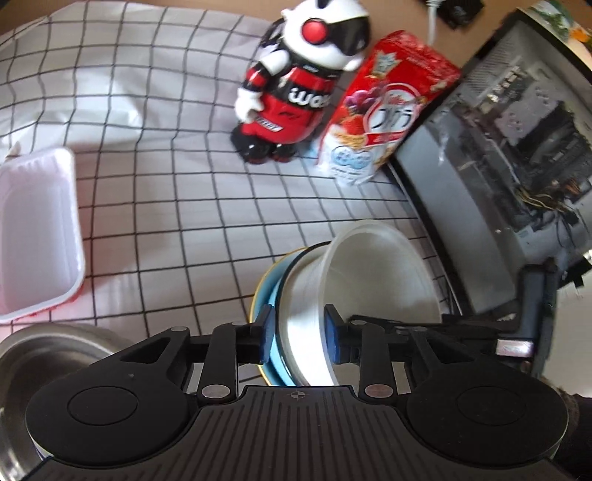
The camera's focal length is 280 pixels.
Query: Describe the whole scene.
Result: A black gripper reaches over a table covered with a white cloth that has a dark grid pattern, close to a group of nested bowls. A white tray and a metal bowl are on the left, while a red, white and black figure and a red bag stand at the back. On the right is a computer case with its internal parts visible.
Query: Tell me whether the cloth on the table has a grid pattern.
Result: Yes, it does.
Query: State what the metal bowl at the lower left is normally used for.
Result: It is normally used for holding or mixing food.
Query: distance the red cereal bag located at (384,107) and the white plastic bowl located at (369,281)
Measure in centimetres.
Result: About 24.4 centimeters.
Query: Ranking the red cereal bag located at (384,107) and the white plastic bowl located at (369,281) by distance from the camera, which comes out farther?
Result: The red cereal bag.
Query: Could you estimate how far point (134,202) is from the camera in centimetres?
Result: About 25.6 centimeters.
